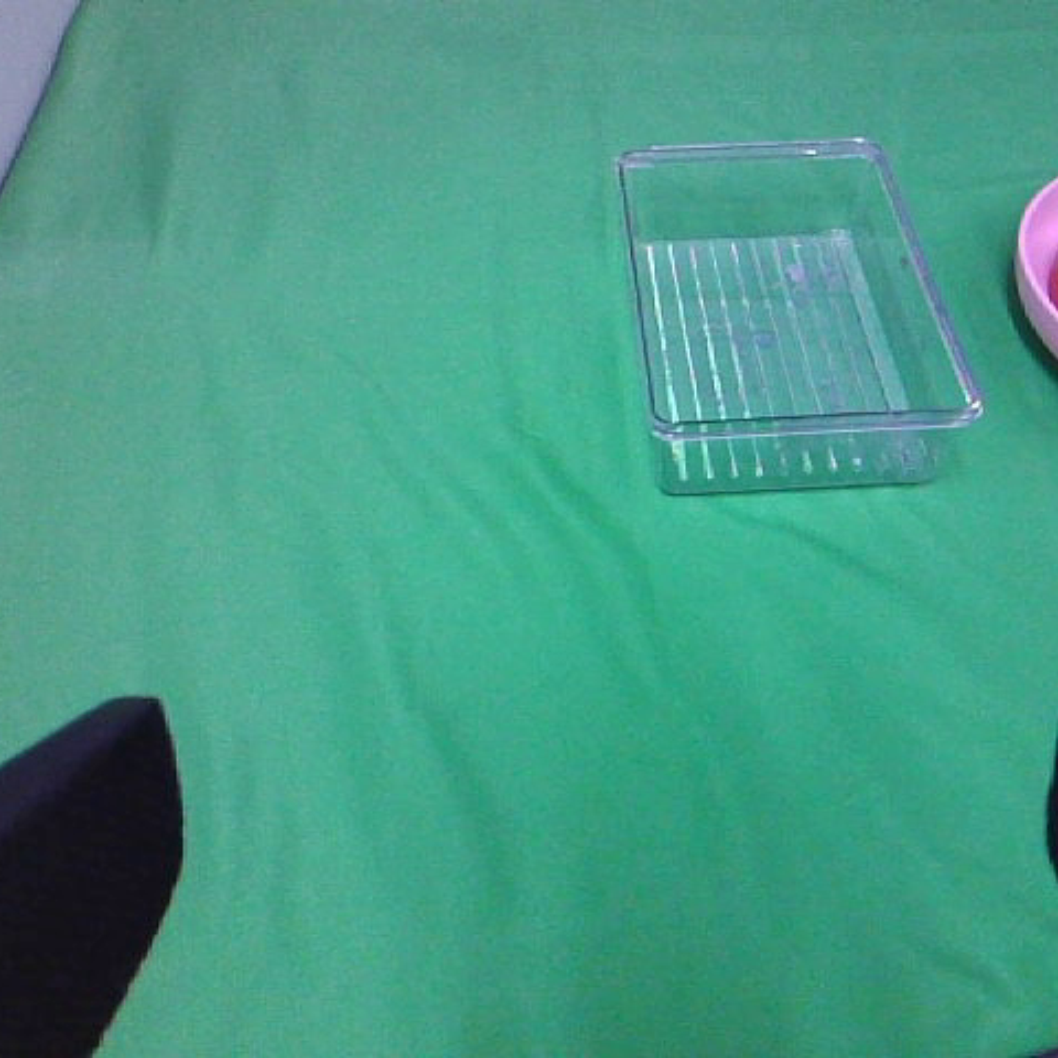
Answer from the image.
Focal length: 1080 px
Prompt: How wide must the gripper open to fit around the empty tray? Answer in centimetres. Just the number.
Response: 14.0

